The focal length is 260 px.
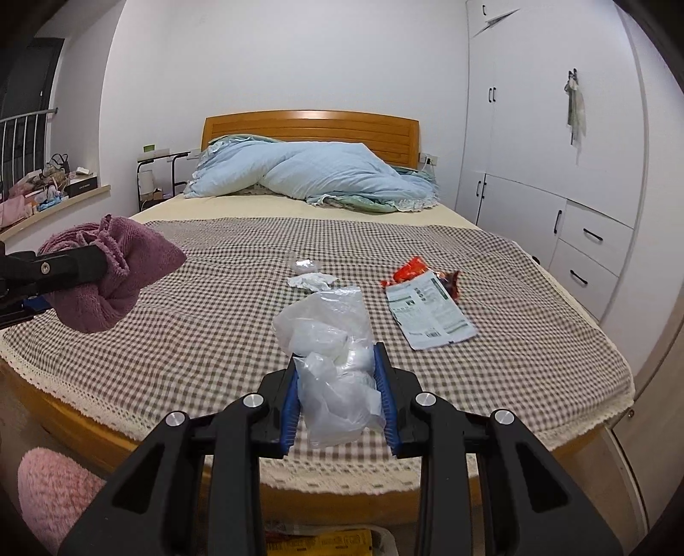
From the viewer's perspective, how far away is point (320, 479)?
0.670ft

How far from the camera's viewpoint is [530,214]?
1.155 meters

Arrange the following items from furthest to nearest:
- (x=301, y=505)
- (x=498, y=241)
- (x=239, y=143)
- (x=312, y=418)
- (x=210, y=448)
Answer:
(x=239, y=143), (x=498, y=241), (x=301, y=505), (x=312, y=418), (x=210, y=448)

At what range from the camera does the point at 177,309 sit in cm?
40.2

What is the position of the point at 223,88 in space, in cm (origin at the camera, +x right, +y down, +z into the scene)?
(-98.7, -164.9, 160.9)

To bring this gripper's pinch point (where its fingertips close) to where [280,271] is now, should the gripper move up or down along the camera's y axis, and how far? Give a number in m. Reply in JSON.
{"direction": "up", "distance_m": 0.063}

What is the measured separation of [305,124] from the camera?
69.13 inches

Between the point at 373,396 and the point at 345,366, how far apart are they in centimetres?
1.7

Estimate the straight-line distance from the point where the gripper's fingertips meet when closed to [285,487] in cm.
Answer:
18.3

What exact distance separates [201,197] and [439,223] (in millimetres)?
1342

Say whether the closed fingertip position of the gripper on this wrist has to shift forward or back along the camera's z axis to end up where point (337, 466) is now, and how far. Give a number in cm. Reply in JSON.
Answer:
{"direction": "forward", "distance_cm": 8.4}

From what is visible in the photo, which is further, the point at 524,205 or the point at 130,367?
the point at 524,205

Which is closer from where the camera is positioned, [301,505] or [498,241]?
[301,505]

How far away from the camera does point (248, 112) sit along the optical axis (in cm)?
173.1

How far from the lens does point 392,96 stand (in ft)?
5.646

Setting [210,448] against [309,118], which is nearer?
[210,448]

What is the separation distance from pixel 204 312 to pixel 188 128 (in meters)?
2.206

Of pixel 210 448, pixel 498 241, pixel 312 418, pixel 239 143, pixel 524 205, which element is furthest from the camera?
pixel 239 143

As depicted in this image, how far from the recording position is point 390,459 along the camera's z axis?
221 millimetres

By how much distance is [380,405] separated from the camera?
8.7 cm

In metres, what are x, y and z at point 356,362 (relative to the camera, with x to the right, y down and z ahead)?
(0.006, 0.031, 0.101)

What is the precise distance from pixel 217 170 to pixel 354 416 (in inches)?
69.47

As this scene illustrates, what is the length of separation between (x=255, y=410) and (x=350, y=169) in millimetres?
1242

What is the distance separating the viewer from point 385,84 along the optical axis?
1.671 metres

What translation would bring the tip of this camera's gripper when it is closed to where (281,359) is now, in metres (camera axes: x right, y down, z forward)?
(-0.078, 0.064, 0.204)

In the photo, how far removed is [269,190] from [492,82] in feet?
5.934

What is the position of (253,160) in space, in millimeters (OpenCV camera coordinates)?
(-518, -738, 1396)
